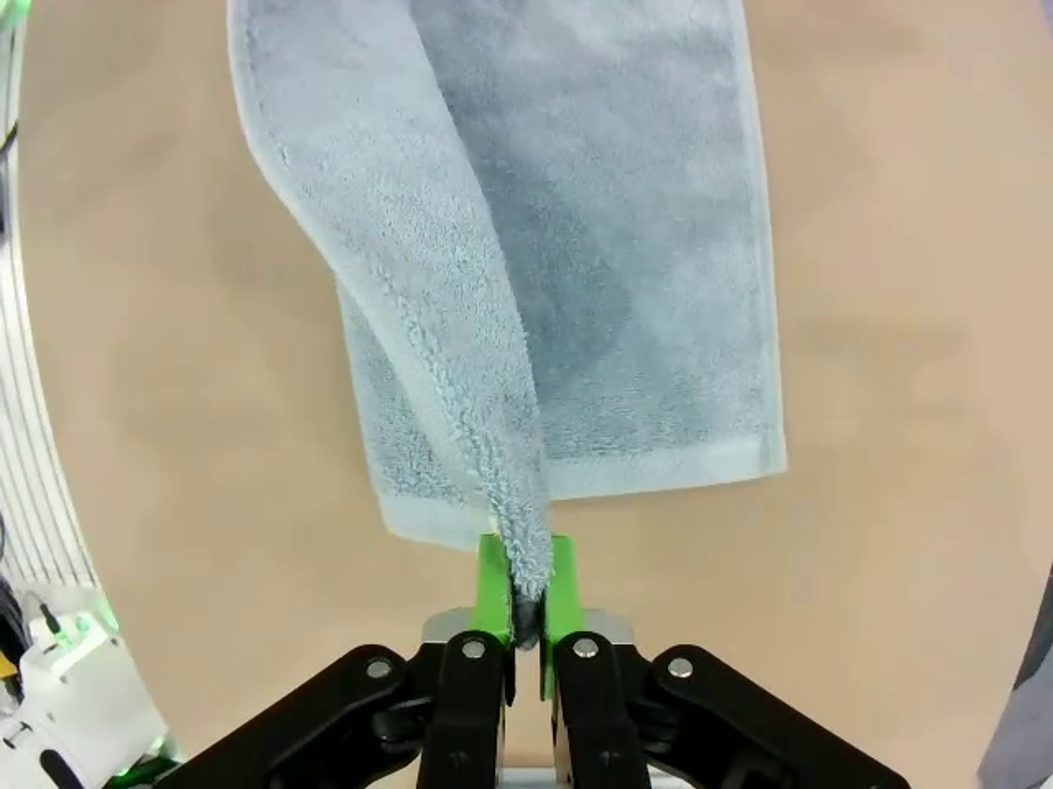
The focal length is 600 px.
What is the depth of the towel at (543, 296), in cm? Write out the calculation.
Actual size ~ 18.3 cm
Edge pixels: (341, 312), (773, 278)
Apparent size = sqrt((773 - 341)**2 + (312 - 278)**2) = 433 px
Distance = focal length * actual size / apparent size = 600 * 18.3 / 433 = 25.4 cm
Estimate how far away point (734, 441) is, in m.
0.246
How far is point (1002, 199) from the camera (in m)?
0.207
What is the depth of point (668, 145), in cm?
21.9
